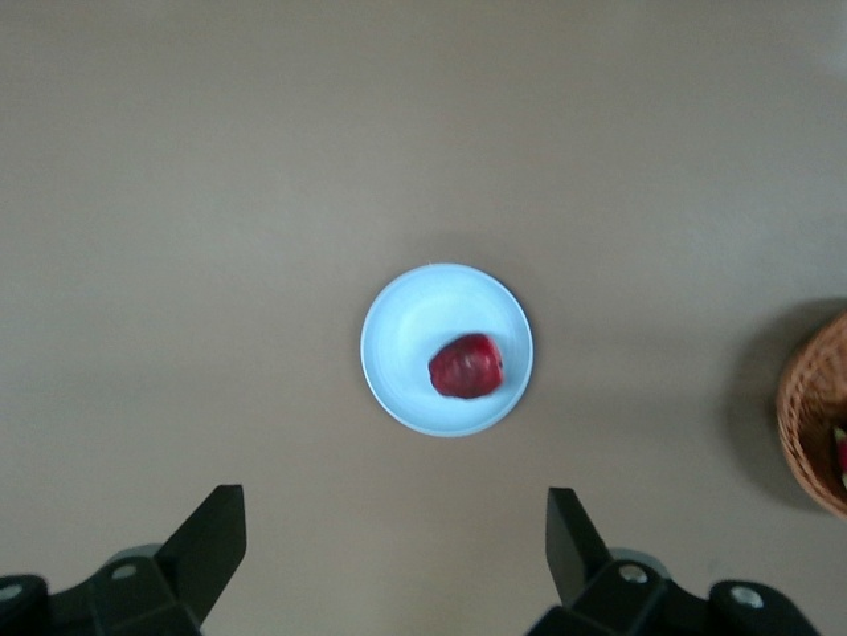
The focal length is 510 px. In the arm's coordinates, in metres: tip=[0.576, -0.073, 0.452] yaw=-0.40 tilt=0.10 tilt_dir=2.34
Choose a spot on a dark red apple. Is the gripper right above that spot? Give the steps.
Dark red apple: at (466, 370)
Going straight down, the gripper lands at: (453, 362)
Offset right in the image ≈ 0.014 m
Offset up in the image ≈ -0.007 m
Image right, in the arm's axes = (cos(yaw), sin(yaw)) = (cos(-0.40), sin(-0.40)) = (0.921, -0.389)
Image up, in the arm's axes = (-sin(yaw), cos(yaw)) = (0.389, 0.921)
Move = offset right * image right + offset up * image up = 0.014 * (0.921, -0.389) + (-0.007) * (0.389, 0.921) = (0.010, -0.012) m
Target = tip + move = (0.576, -0.073) + (0.010, -0.012) = (0.586, -0.085) m
Length of the move = sqrt(0.010^2 + (-0.012)^2) = 0.016 m
Lined up (within 0.02 m)? 0.016 < 0.02, so yes
